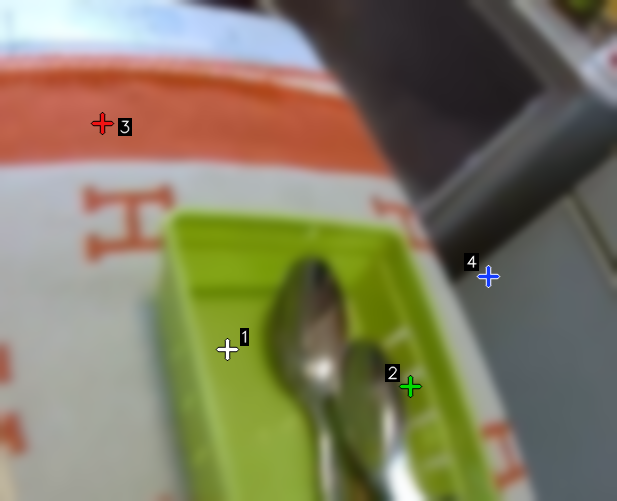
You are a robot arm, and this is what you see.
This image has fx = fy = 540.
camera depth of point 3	27.3 centimeters.
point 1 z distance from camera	22.5 centimeters.
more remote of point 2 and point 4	Point 4.
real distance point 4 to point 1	50.8 centimeters.
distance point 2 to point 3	20.7 centimeters.
